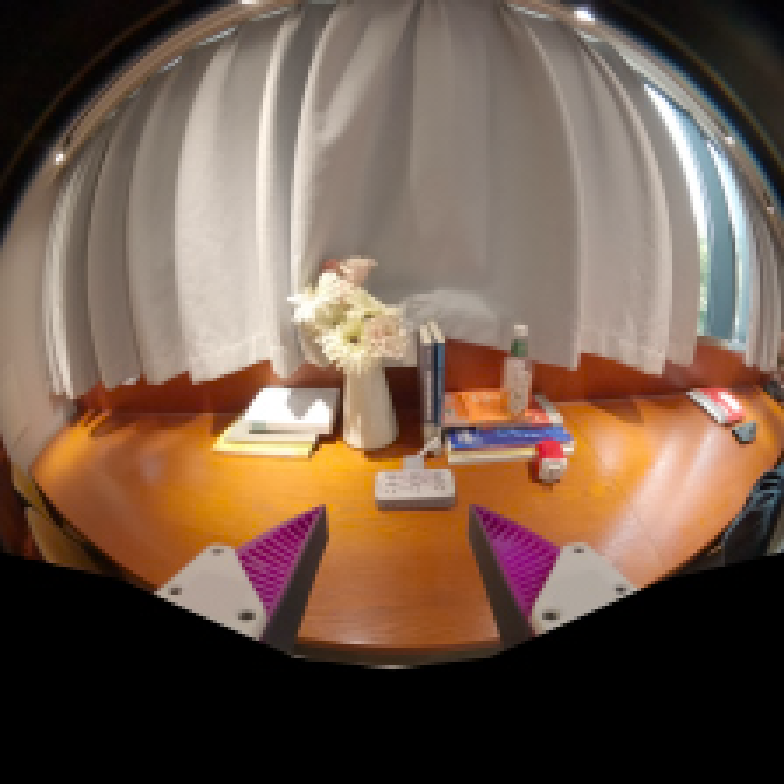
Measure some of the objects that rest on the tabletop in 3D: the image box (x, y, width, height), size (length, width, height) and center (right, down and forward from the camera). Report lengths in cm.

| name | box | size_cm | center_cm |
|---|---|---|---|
| white power strip | [374, 469, 81, 42] | [13.7, 6.5, 3.5] | [4.0, 17.8, 52.1] |

